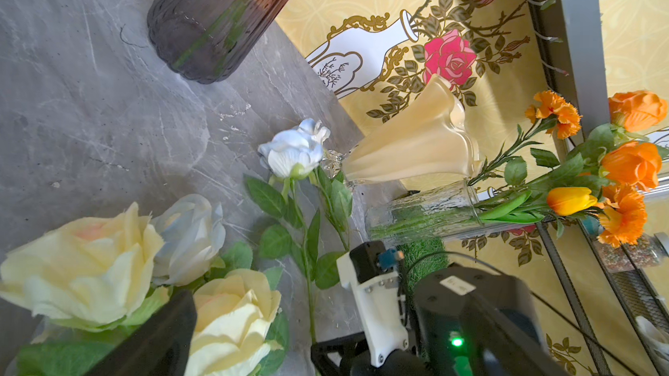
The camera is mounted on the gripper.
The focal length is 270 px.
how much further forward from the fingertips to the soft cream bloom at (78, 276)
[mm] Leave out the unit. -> 27
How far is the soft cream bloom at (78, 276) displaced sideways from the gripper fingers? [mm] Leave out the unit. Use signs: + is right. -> -115
